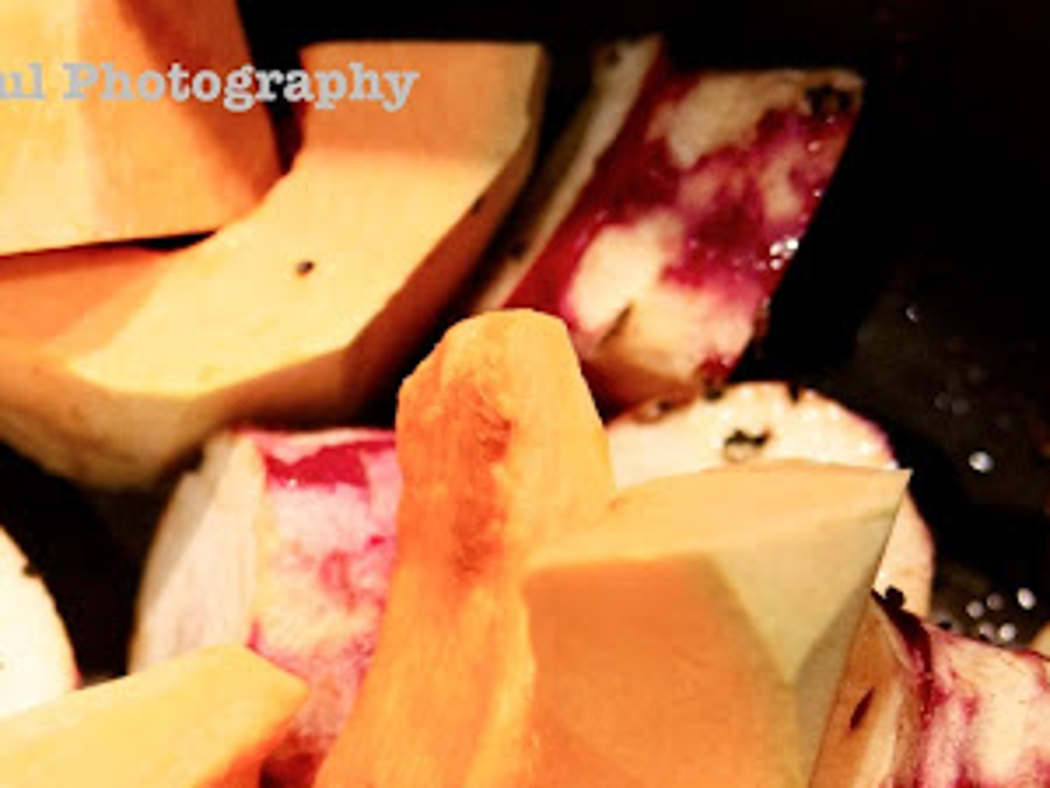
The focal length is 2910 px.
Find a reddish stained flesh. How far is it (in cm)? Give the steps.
Location: (694, 197)
Endpoints: (509, 299), (848, 138)
Span in pixels = √((848 − 509)² + (299 − 138)²) = 375 px
True span ≈ 3.8 cm
Distance = focal length × true span ÷ span in pixels = 2910 × 3.8 ÷ 375 = 29.5 cm
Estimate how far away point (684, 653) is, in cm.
23.3
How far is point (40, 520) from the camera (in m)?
0.319
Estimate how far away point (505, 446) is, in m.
0.256
